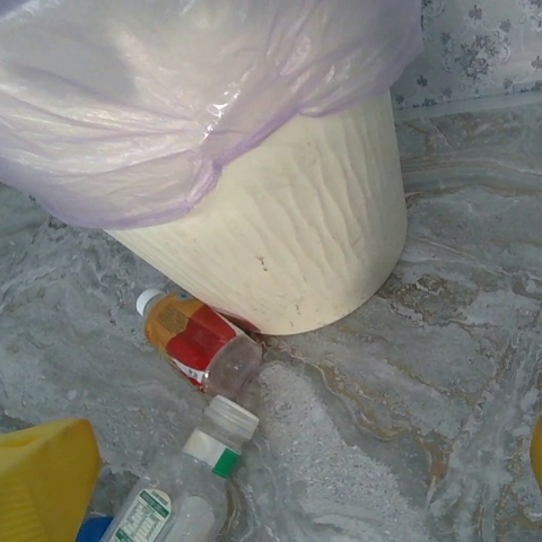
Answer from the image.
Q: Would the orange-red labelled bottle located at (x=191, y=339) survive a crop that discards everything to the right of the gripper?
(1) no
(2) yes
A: (2)
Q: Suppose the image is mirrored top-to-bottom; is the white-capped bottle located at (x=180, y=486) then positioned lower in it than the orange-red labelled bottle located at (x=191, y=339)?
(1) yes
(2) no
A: (2)
